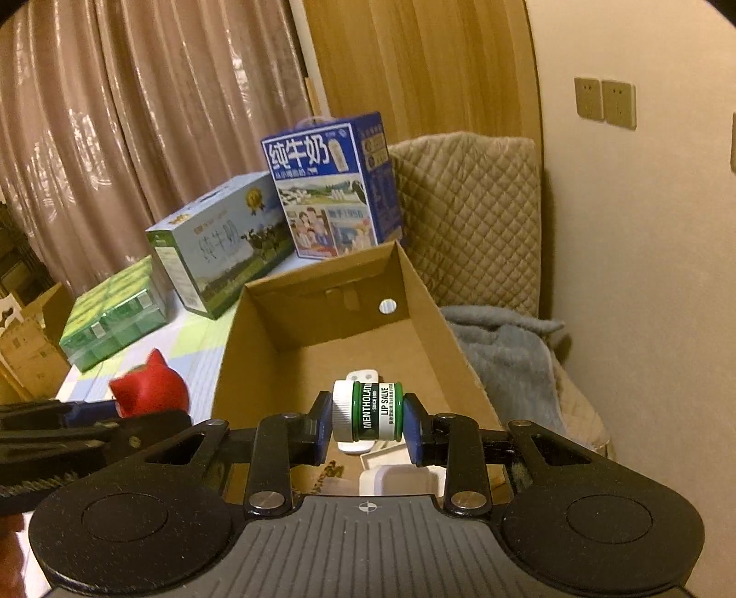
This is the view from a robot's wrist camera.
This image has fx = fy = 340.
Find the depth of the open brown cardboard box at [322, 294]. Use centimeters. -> 46.3
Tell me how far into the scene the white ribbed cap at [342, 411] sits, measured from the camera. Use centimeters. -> 13.1
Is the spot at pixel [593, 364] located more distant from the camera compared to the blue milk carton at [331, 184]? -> Yep
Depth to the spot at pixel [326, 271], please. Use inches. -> 17.5
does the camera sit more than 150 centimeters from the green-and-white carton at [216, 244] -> Nope
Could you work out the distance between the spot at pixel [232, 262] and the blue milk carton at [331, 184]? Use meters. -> 0.249
